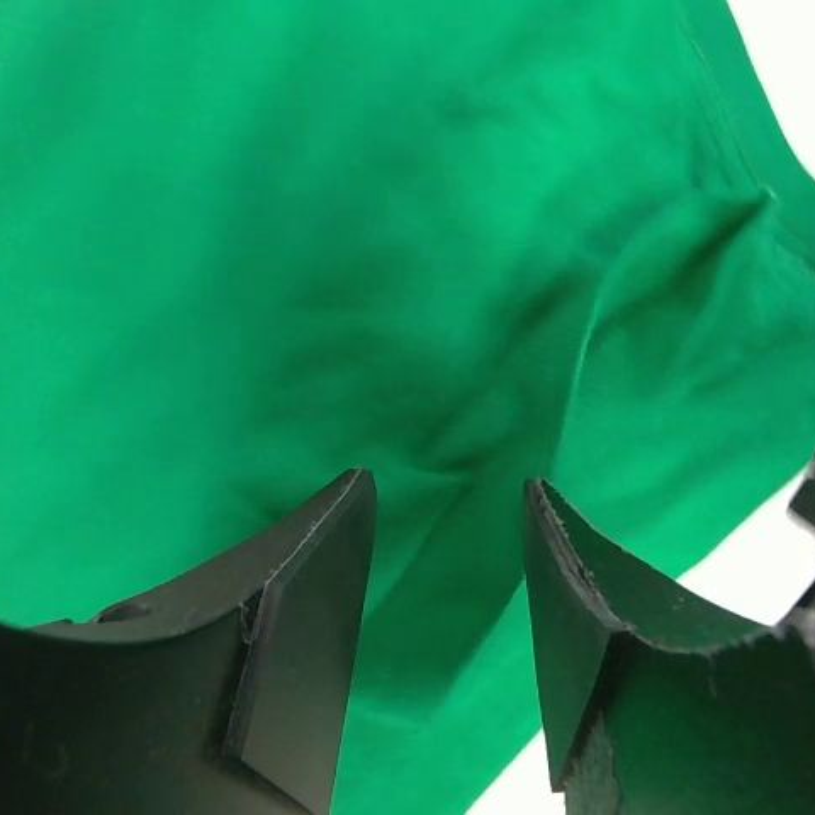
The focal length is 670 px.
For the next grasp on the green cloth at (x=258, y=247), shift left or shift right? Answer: Left
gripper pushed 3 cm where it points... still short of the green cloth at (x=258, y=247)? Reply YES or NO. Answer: YES
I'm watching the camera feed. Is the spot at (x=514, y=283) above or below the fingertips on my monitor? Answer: Above
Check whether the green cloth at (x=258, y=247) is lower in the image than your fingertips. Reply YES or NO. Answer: NO
